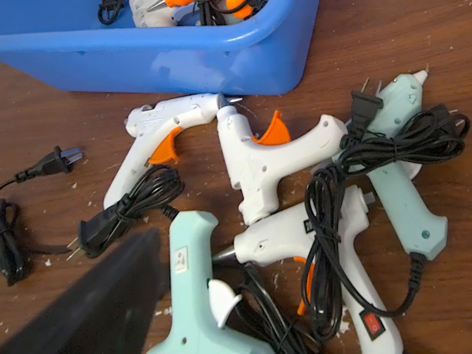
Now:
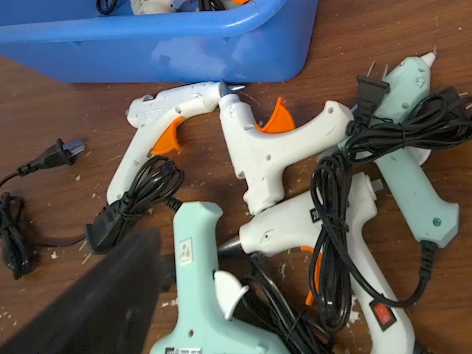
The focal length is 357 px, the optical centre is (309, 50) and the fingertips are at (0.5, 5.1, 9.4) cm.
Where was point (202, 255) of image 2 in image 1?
[197, 263]
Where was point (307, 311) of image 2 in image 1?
[298, 321]
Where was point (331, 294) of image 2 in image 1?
[323, 303]
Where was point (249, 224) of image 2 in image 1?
[243, 234]
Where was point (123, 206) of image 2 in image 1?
[121, 207]
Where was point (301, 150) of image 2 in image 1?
[296, 162]
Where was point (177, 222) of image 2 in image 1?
[173, 231]
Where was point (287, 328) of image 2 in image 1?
[278, 337]
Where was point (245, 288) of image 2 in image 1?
[238, 297]
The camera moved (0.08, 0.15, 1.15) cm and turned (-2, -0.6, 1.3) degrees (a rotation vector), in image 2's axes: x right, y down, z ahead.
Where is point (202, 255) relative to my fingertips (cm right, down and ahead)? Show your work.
Match in image 1: (197, 263)
Lens distortion: small
With the camera's turn undone = (197, 263) rotated by (2, 0.6, -1.3) degrees = (208, 248)
Shift in y = 248 − 255 = -7 px, too small to triangulate
Depth ≈ 25.7 cm
Right of the camera ≈ -7.8 cm
Down from the camera ≈ 13.8 cm
Offset = (right, down, depth) − fingertips = (-7.8, 13.8, 25.7) − (0.5, 5.1, 9.4) = (-8.3, 8.7, 16.3) cm
Would the fingertips close on that exact spot? no
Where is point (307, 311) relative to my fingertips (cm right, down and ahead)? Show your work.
Match in image 1: (298, 321)
Lens distortion: small
With the camera's turn undone = (298, 321) rotated by (2, 0.6, -1.3) degrees = (308, 302)
Shift in y = 302 − 311 = -9 px, too small to triangulate
Depth ≈ 24.4 cm
Right of the camera ≈ -0.2 cm
Down from the camera ≈ 16.7 cm
Offset = (right, down, depth) − fingertips = (-0.2, 16.7, 24.4) − (0.5, 5.1, 9.4) = (-0.7, 11.6, 15.0) cm
Would the fingertips close on that exact spot? no
